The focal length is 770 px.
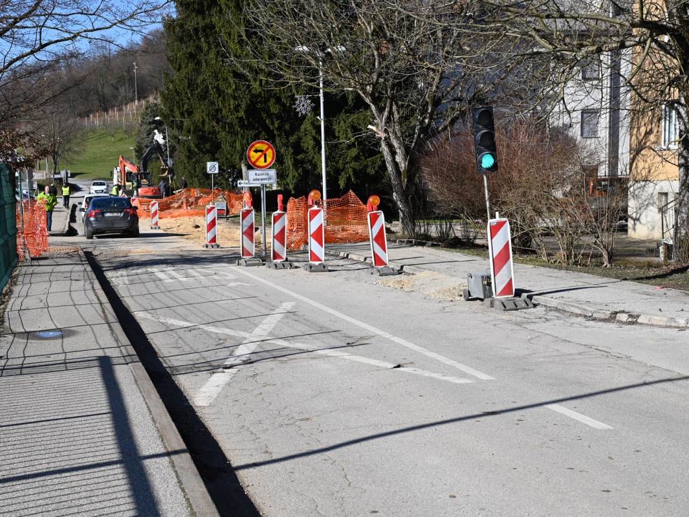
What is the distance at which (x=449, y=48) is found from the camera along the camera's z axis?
1853 centimetres

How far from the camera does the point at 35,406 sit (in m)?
6.29

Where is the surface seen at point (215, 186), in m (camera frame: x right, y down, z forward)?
(-7.58, -4.23, 45.09)

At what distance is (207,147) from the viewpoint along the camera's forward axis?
41716 mm

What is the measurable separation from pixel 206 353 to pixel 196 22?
3031 cm

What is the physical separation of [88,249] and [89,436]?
19.5 metres

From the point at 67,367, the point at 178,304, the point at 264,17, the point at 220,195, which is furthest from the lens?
the point at 220,195

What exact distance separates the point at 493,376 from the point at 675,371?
181 cm

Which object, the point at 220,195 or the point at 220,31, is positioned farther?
the point at 220,195

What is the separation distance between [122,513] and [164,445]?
109cm

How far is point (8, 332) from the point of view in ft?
31.5

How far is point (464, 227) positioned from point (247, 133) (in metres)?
17.5

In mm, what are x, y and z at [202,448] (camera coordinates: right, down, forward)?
(-1049, 1401, 5642)

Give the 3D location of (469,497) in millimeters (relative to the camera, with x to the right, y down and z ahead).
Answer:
(739, 1418, 4565)

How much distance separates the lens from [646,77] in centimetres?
1772

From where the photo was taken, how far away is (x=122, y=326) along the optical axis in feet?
35.2

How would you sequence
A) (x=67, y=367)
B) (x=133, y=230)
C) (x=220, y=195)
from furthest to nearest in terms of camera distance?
(x=220, y=195), (x=133, y=230), (x=67, y=367)

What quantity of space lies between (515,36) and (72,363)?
931 centimetres

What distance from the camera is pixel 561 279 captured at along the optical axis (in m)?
14.4

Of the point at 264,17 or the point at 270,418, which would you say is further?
the point at 264,17

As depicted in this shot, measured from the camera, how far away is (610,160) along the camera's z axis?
18.1 metres

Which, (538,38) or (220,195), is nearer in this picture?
(538,38)

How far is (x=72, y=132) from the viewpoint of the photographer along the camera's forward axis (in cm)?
7403
